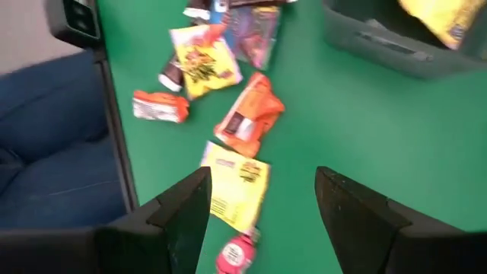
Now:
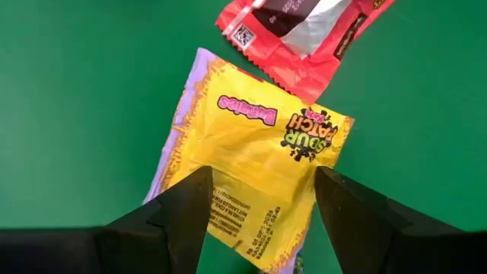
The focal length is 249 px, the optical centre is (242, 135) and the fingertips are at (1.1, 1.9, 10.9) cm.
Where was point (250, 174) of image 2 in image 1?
[227, 189]
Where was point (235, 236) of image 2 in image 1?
[223, 215]
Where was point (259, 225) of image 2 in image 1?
[232, 211]
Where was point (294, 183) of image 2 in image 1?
[245, 192]
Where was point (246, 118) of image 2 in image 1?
[225, 166]
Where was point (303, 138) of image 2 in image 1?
[247, 174]
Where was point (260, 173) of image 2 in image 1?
[231, 189]
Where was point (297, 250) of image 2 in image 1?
[253, 224]
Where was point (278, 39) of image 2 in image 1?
[234, 136]
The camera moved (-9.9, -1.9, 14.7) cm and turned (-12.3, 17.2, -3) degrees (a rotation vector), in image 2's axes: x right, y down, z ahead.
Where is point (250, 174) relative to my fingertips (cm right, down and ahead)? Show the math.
Same point in image 1: (227, 189)
Lens distortion: small
With the camera's turn undone = (227, 189) rotated by (12.3, -17.2, 3) degrees = (148, 133)
Parallax in x = 148 - 250 = -102 px
Pixels from centre = 148 - 242 = -94 px
Depth = (focal length * move right - pixels from centre * move ahead) / parallax = (249 * (-9.9) - (-94) * 14.7) / (-102) = (-2465.1 - (-1381.8)) / (-102) = -1083.3 / (-102) = 10.6 cm
Right of the camera = (x - centre x) * depth / focal length = (250 - 242) * 10.6 / 249 = 0.3 cm
Down from the camera = (y - centre y) * depth / focal length = (174 - 135) * 10.6 / 249 = 1.7 cm
Offset = (right, down, depth) - fingertips = (0.3, 1.7, 10.6) - (1.1, 1.9, 10.9) = (-0.8, -0.2, -0.3) cm
Is that point where the fingertips would close? yes
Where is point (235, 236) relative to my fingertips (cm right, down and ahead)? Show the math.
Same point in image 1: (223, 215)
Lens distortion: small
With the camera's turn undone = (223, 215) rotated by (12.3, -17.2, 3) degrees = (143, 159)
Parallax in x = 143 - 235 = -92 px
Pixels from centre = 143 - 242 = -99 px
Depth = (focal length * move right - pixels from centre * move ahead) / parallax = (249 * (-9.9) - (-99) * 14.7) / (-92) = (-2465.1 - (-1455.3)) / (-92) = -1009.8 / (-92) = 11.0 cm
Right of the camera = (x - centre x) * depth / focal length = (235 - 242) * 11.0 / 249 = -0.3 cm
Down from the camera = (y - centre y) * depth / focal length = (236 - 135) * 11.0 / 249 = 4.5 cm
Offset = (right, down, depth) - fingertips = (-0.3, 4.5, 11.0) - (1.1, 1.9, 10.9) = (-1.4, 2.6, 0.1) cm
Is that point where the fingertips would close? no
